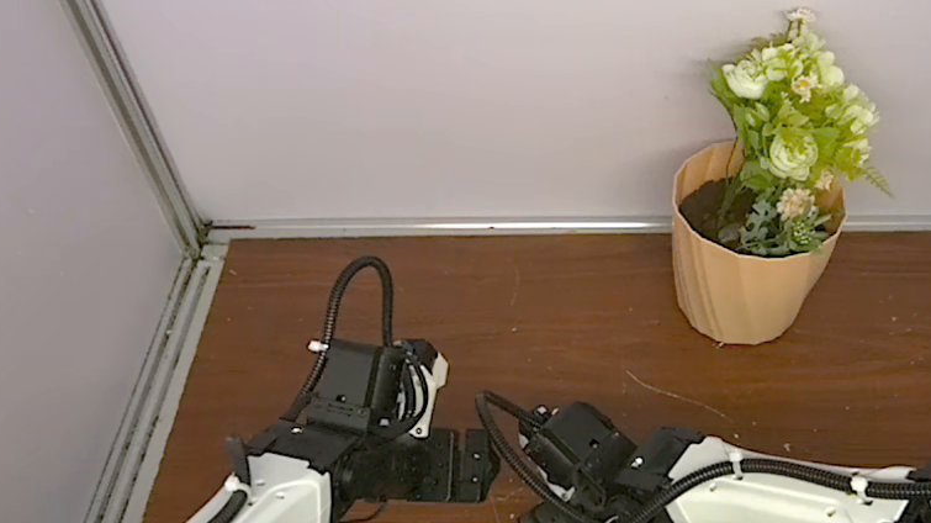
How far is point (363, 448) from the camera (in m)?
0.67
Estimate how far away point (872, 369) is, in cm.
108.3
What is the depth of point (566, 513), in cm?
69.9
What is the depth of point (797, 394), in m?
1.07
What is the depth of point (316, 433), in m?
0.66
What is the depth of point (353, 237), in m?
1.24
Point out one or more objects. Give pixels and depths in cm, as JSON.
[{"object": "beige ribbed flower pot", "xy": [731, 296], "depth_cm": 100.3}]
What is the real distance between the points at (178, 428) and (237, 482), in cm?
54.7
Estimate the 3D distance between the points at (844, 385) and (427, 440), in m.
0.53
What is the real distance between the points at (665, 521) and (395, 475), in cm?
23.7
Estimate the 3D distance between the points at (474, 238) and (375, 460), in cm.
59.6
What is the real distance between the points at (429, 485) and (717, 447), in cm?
27.6
